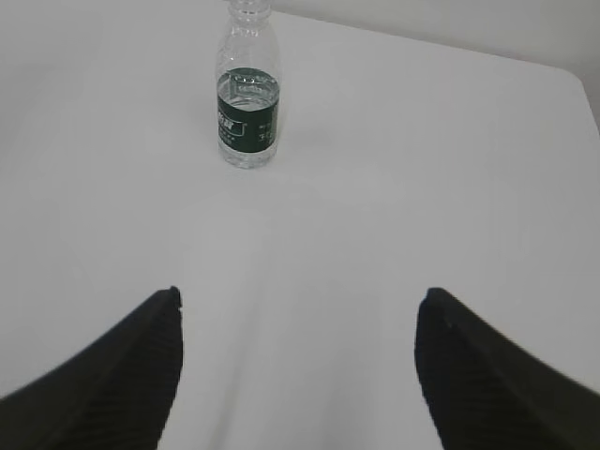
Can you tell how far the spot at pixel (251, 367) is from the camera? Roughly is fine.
Roughly 343 millimeters.
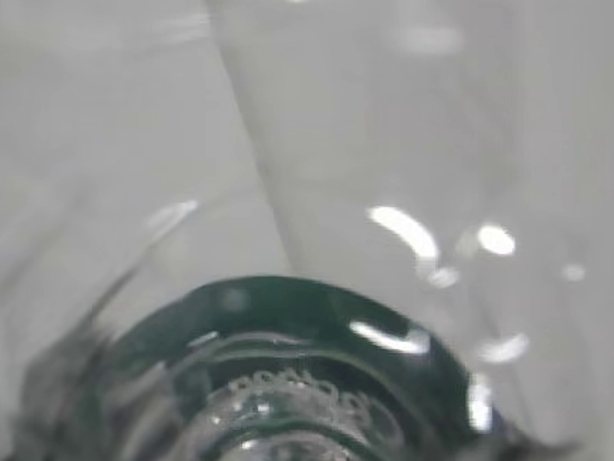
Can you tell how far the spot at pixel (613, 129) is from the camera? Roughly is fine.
Roughly 424 millimeters.
